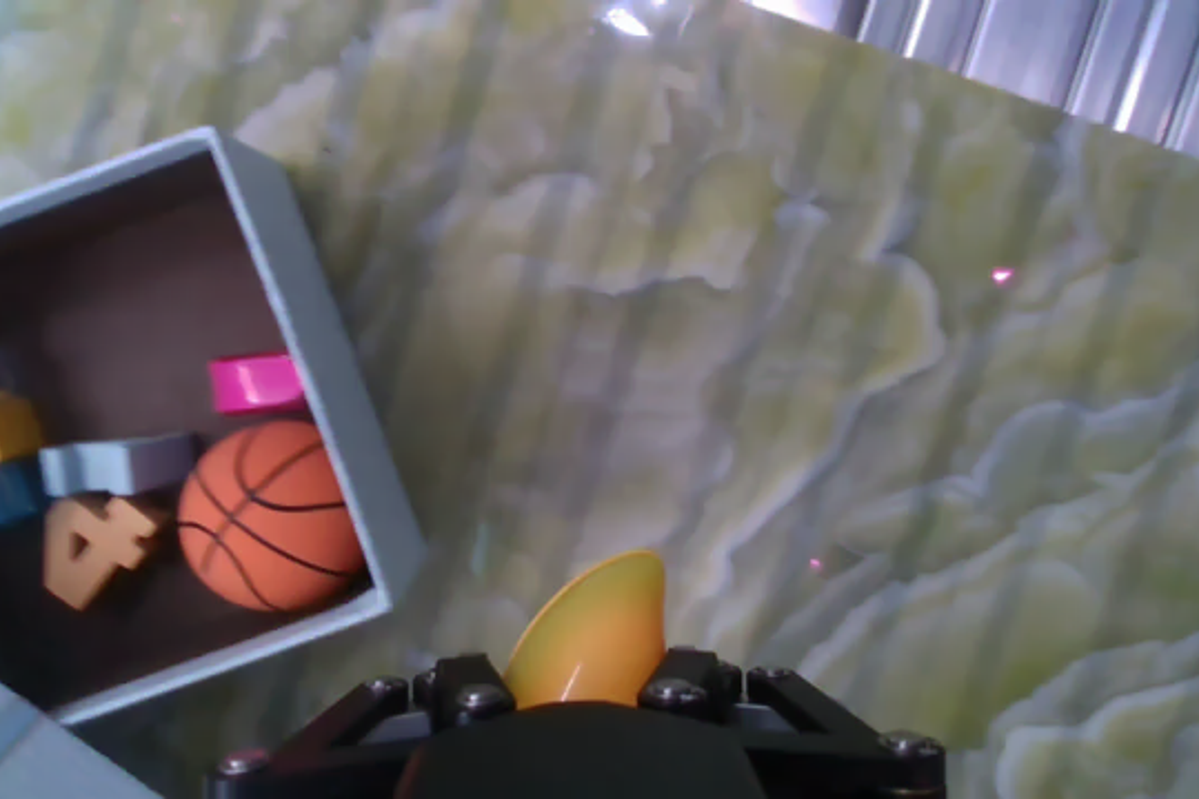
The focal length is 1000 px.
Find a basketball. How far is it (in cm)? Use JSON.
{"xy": [265, 520], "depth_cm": 29.3}
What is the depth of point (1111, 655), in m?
0.37
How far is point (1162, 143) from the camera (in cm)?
35.3
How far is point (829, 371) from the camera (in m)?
0.35
